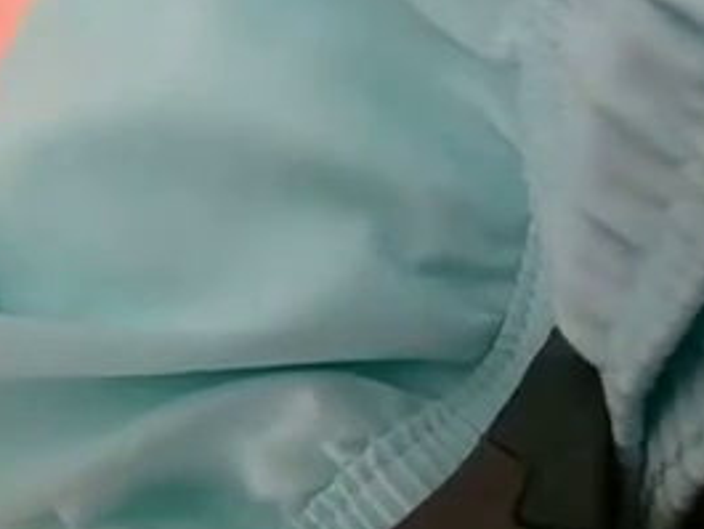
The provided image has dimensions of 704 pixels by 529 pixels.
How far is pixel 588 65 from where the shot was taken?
0.318 feet

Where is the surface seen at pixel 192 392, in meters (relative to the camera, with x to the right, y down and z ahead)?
(-0.024, 0.020, 0.144)

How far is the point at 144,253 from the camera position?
0.147 meters

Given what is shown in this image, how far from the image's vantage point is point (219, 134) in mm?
135

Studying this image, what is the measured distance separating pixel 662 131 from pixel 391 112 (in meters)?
0.044

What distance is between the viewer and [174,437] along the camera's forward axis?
14.4cm

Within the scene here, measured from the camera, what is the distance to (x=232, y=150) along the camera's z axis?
0.441ft

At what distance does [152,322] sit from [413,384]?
4.4cm

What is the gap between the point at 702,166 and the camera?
0.287 ft

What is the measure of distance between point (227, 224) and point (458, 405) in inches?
1.77

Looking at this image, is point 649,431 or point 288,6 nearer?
point 649,431

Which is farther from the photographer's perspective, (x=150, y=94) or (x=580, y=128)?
(x=150, y=94)

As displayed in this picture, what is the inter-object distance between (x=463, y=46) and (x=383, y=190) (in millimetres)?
23

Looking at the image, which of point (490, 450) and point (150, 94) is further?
point (150, 94)

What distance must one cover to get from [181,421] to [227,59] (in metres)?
0.056

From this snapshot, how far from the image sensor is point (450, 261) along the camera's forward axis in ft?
0.398

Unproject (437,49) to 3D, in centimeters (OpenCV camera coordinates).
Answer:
(1.2, -3.0, 12.0)

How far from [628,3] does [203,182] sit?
0.072 metres

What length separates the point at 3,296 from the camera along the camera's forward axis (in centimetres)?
16.6

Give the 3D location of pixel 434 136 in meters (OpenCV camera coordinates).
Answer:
(0.012, -0.018, 0.121)

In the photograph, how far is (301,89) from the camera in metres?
0.130
